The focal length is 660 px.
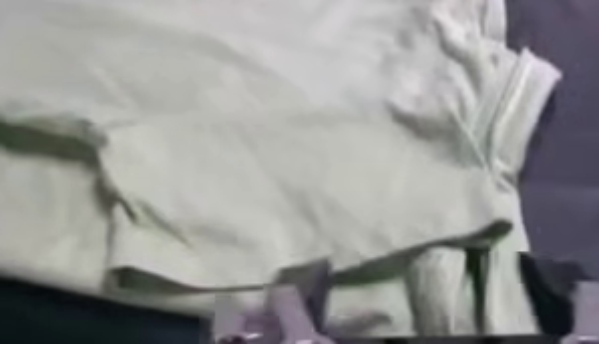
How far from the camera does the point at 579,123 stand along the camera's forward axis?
349 millimetres

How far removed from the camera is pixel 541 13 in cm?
42.3

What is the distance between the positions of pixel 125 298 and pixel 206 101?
118mm

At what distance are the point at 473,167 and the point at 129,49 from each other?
220 mm

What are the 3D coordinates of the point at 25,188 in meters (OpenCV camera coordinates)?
(-0.131, 0.007, 0.345)

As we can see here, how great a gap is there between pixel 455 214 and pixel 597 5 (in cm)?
23.1

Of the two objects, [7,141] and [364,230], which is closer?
[364,230]

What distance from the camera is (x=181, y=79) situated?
38.6 centimetres

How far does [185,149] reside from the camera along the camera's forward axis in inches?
13.27

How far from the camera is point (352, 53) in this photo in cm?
39.5

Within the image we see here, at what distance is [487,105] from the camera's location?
34.7cm

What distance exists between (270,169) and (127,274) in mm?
78

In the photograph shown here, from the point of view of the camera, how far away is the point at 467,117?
0.337 meters

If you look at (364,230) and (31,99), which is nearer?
(364,230)

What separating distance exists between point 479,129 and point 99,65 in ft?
0.731

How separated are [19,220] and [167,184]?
7.1 cm

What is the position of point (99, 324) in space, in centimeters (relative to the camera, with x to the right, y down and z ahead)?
(-8.1, 6.3, 29.7)

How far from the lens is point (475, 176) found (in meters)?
0.308

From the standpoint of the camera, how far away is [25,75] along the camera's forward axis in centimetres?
40.1

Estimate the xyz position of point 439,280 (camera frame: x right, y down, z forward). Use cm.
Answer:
(6.0, 4.6, 27.9)
